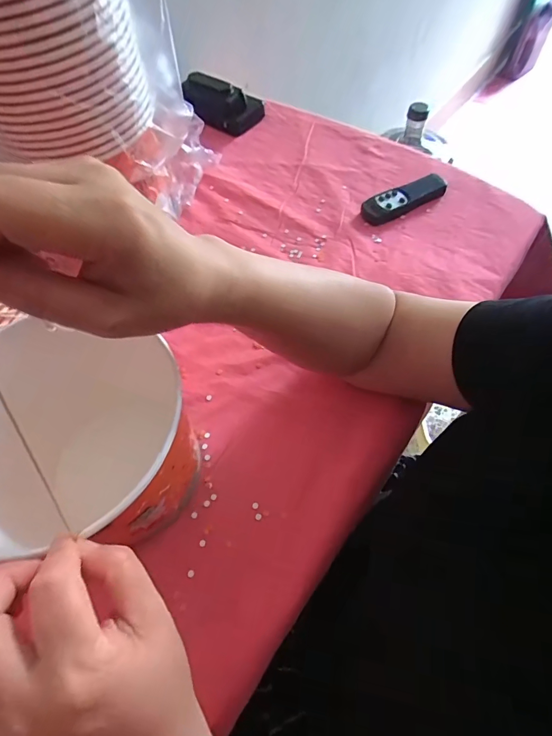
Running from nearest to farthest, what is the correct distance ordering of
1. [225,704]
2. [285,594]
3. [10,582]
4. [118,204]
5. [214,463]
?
[118,204] → [10,582] → [225,704] → [285,594] → [214,463]

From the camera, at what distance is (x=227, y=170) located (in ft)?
1.856

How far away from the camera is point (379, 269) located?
45.7 cm

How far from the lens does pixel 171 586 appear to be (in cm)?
31.4

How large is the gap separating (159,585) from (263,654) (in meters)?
0.094

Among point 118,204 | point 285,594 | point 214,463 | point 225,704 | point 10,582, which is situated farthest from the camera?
point 214,463

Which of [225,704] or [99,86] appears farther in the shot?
[99,86]

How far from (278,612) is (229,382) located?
0.671 ft

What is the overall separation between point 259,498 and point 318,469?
0.191ft

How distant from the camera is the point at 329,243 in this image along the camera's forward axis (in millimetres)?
491

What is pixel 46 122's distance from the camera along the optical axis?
13.71 inches

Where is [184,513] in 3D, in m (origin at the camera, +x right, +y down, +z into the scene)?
(-0.078, 0.124, 0.340)

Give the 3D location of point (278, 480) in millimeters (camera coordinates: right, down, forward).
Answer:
(3, 100, 355)

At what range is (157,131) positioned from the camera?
0.407m

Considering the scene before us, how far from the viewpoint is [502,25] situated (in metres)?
1.969

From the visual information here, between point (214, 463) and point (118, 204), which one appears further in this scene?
point (214, 463)

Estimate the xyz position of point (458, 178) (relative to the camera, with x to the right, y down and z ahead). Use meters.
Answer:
(0.243, -0.253, 0.531)

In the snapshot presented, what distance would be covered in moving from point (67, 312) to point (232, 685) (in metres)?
0.288

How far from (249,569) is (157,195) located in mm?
409

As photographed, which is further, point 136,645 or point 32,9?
point 32,9

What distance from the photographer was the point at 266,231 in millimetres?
504

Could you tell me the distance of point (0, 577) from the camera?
0.176m

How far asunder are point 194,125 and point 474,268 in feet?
1.232
